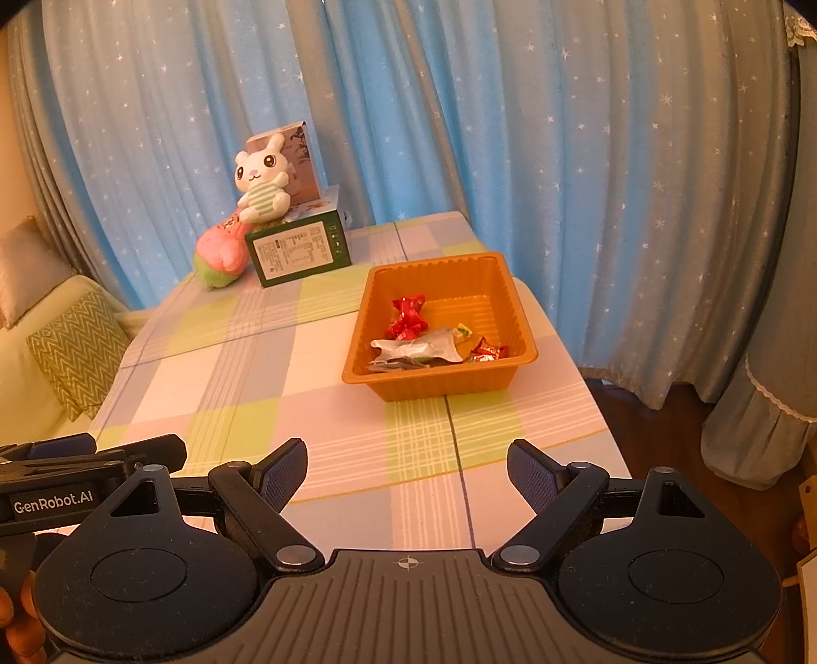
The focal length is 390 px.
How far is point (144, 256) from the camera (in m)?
1.27
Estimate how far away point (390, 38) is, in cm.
72.2
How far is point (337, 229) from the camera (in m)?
0.74
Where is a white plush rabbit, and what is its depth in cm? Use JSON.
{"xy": [263, 182], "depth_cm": 69.3}
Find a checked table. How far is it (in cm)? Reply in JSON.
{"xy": [230, 387], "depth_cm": 54.6}
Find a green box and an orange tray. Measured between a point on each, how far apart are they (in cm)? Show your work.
Green box: pixel (299, 251), depth ≈ 75.0 cm
Orange tray: pixel (520, 311), depth ≈ 45.7 cm
Offset across the image ≈ 39.4 cm
Depth offset = 75.0 − 45.7 = 29.3 cm
Distance = √(offset across the image² + depth offset²) = √(39.4² + 29.3²) = 49.1 cm
